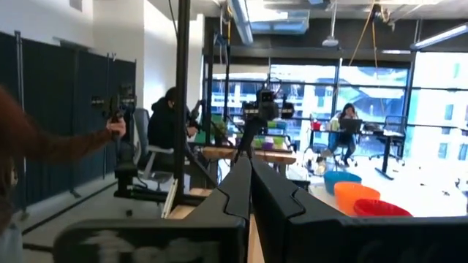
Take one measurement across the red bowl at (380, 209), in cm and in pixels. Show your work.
Real size ≈ 11.1 cm
Edge pixels: (353, 207), (401, 208)
Size in pixels = √((401 − 353)² + (208 − 207)²) = 48 px
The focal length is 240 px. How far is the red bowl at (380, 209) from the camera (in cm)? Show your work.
Distance = focal length × real size / size in pixels = 240 × 11.1 / 48 = 55.5 cm
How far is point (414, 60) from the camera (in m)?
4.621
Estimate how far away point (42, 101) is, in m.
2.435
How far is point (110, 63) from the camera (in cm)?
321.7
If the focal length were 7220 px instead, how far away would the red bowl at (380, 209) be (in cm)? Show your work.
Distance = focal length × real size / size in pixels = 7220 × 11.1 / 48 = 1669.6 cm
